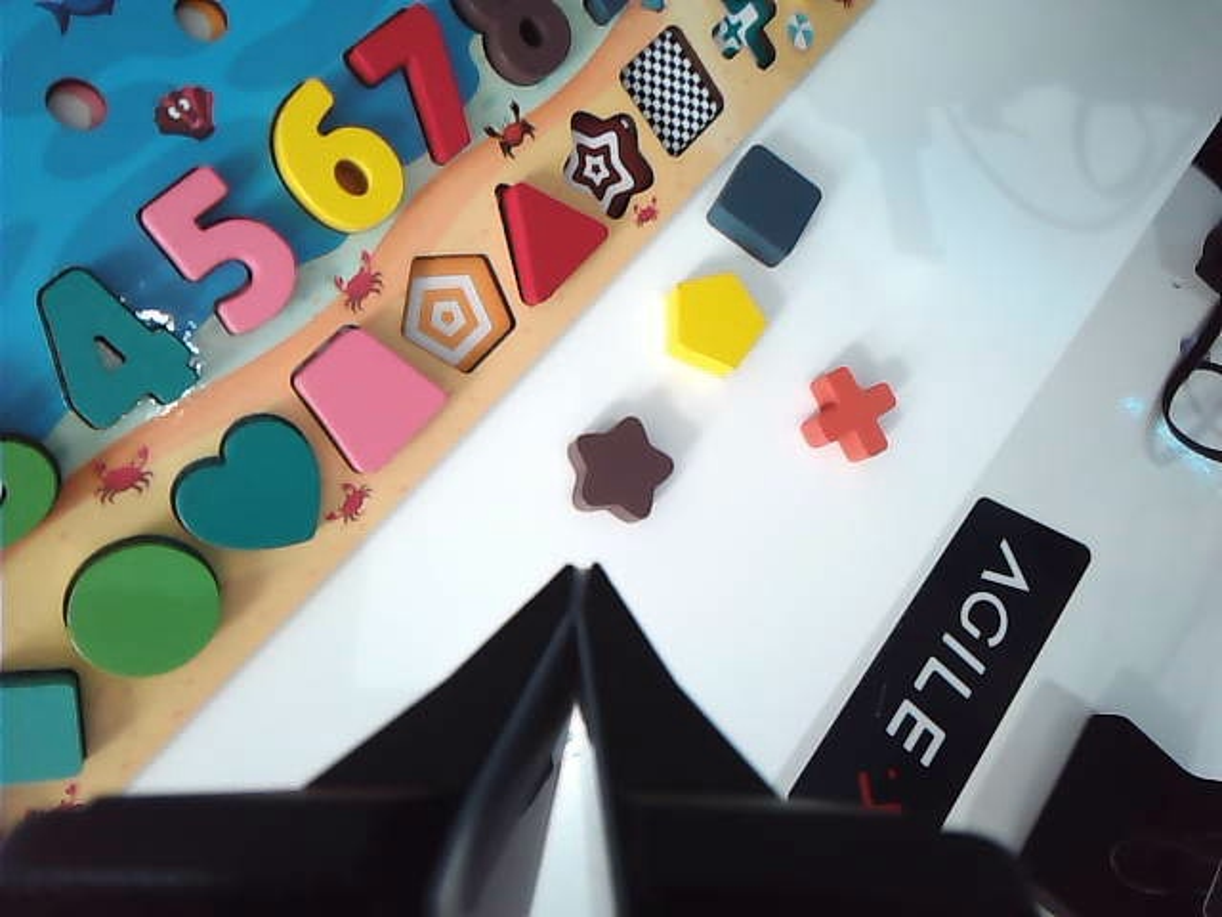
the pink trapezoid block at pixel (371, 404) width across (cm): 3.4
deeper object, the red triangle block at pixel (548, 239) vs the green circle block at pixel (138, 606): red triangle block
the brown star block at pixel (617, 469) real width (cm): 3.2
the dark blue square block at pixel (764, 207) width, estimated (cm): 3.2
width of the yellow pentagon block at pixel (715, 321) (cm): 3.3
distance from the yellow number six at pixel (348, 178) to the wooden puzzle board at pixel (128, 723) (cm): 15.4
